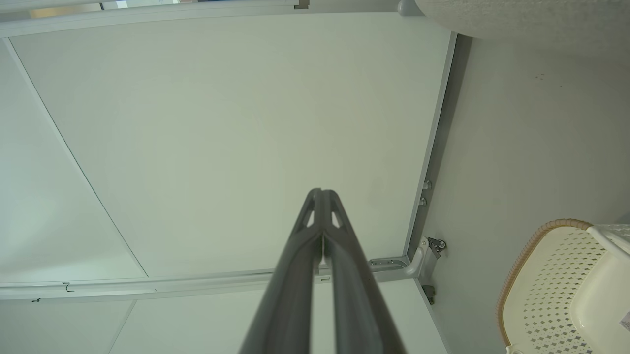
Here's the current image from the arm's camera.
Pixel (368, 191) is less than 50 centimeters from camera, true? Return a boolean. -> false
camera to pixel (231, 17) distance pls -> 61.0 centimeters from the camera.
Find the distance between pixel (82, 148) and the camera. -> Around 76.1 centimeters.
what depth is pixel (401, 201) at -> About 95.0 centimeters.
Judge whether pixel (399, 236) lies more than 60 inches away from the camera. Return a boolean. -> false
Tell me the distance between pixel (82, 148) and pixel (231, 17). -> I get 64.3 centimeters.
